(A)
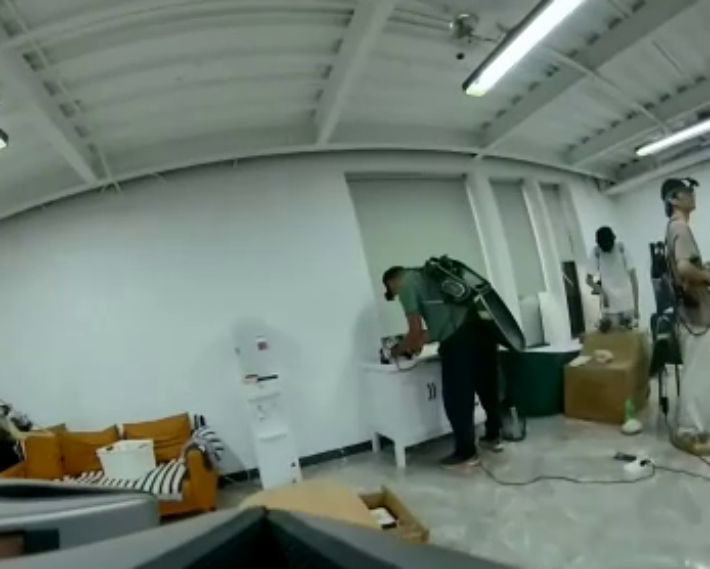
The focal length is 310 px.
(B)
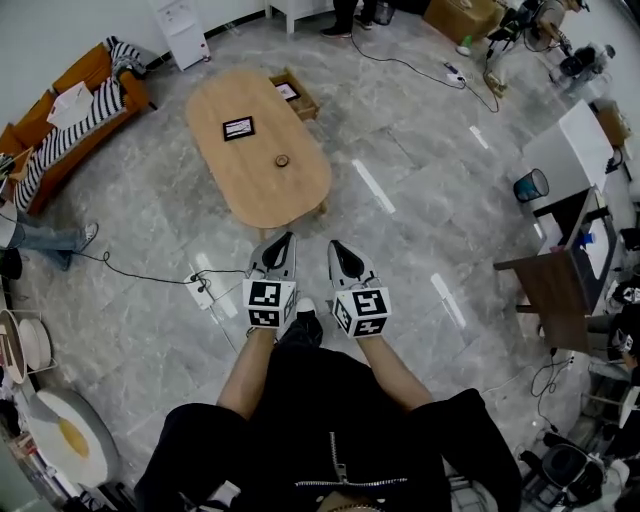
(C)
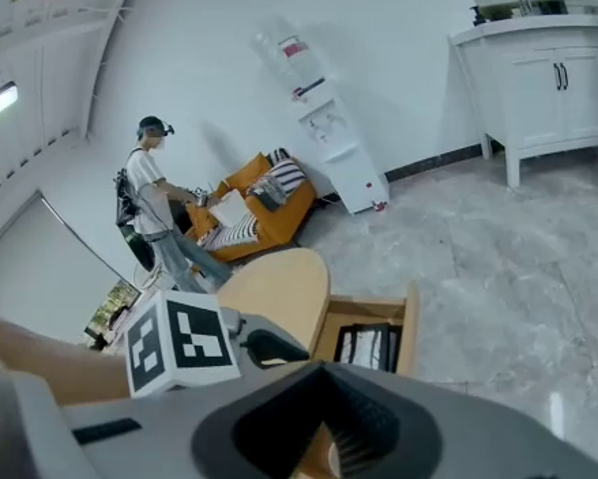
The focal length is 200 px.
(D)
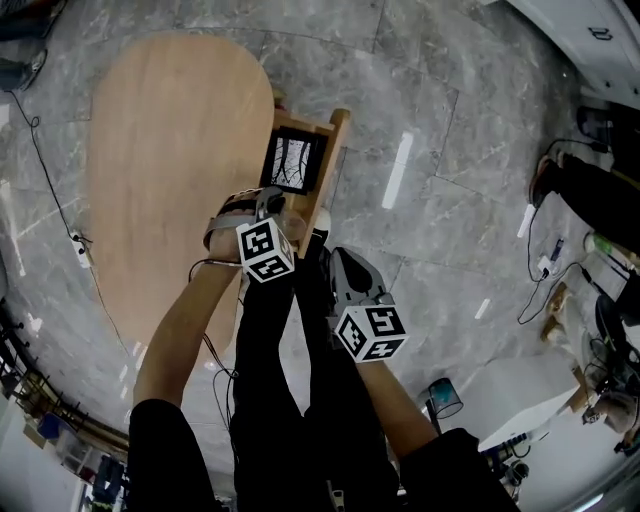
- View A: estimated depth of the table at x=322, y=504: 0.96 m
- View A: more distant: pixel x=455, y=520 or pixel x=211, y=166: Pixel x=211, y=166
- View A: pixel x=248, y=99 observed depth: 2.11 m
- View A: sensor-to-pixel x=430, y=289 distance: 2.19 m
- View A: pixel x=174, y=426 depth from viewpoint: 1.75 m
